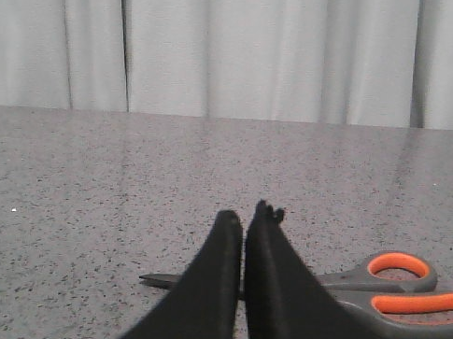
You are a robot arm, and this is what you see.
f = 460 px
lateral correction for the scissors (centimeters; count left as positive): -8.0
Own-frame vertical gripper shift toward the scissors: down
